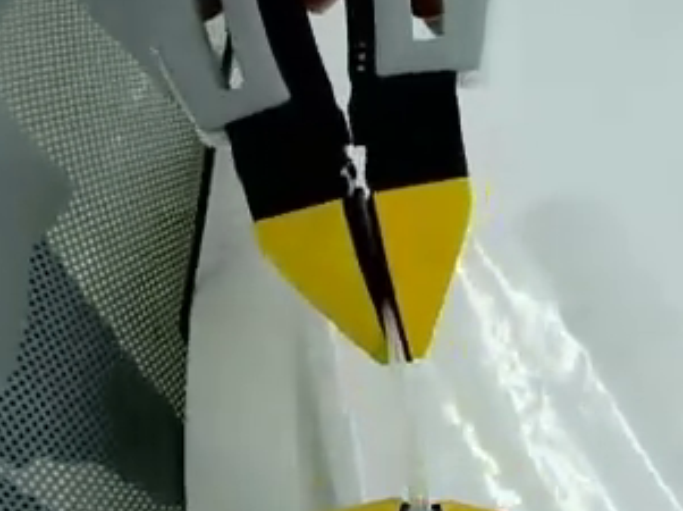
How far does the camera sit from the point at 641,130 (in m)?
0.252

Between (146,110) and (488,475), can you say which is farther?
(146,110)

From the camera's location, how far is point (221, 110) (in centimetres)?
10.3

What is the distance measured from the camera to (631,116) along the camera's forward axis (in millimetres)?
258

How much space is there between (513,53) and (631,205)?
0.439 ft

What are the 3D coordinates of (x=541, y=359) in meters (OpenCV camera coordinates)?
(0.083, 0.044, 0.185)

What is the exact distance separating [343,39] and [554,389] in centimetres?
24.6

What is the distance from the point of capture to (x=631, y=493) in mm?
153

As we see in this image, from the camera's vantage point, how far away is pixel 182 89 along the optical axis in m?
0.101

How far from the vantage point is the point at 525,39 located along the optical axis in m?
0.295

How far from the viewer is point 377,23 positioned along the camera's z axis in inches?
3.52

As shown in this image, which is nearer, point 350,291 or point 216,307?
point 350,291

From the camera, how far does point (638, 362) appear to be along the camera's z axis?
18.1cm

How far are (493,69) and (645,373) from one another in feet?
0.667

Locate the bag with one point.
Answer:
[411,432]

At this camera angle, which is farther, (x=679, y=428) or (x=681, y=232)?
(x=681, y=232)

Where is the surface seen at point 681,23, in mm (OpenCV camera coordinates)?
(308, -225, 326)

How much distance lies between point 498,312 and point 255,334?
104mm
